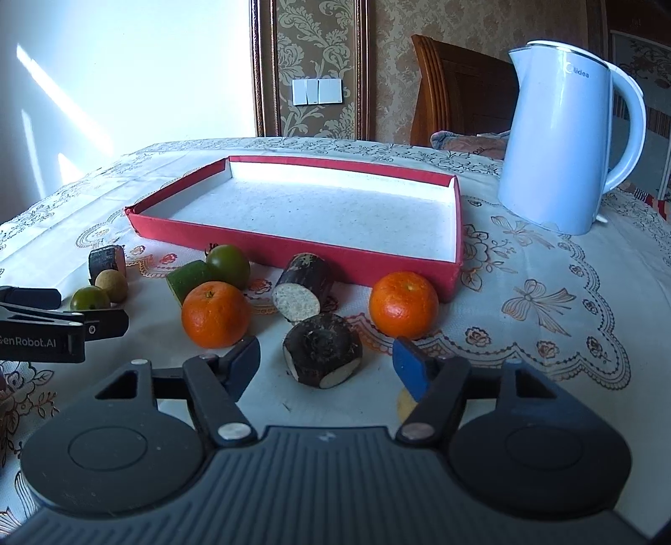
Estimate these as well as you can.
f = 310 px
- Quick one: depth of the spot at pixel (x=463, y=214)? Round it.
- Approx. 0.33 m
- What is the depth value of the spot at pixel (x=210, y=374)? Round it.
- Approx. 0.08 m
- What's the camera's distance to the spot at pixel (x=409, y=225)? Round it.
- Approx. 0.30 m
